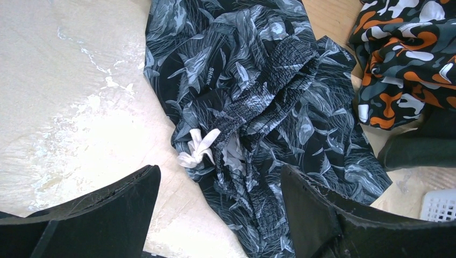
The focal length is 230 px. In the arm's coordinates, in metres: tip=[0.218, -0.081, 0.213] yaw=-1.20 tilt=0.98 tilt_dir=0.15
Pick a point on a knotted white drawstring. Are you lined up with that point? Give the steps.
Knotted white drawstring: at (200, 144)
Spot straight below the gripper: (185, 163)
Error right in the picture ≈ 0.014 m
Error up in the picture ≈ 0.024 m
Picture right, in the arm's axes = (cos(yaw), sin(yaw)) = (cos(-1.20), sin(-1.20)) = (0.362, -0.932)
Picture up, in the arm's axes = (-sin(yaw), cos(yaw)) = (0.932, 0.362)
Move = error right · picture right + error up · picture up = 0.014 · (0.362, -0.932) + 0.024 · (0.932, 0.362) = (0.027, -0.004) m
Goal = tip + move = (0.218, -0.081) + (0.027, -0.004) = (0.245, -0.085) m
Length of the move = √(0.027² + (-0.004)²) = 0.027 m
Lined up (within 0.02 m)? 0.027 ≥ 0.02, so no
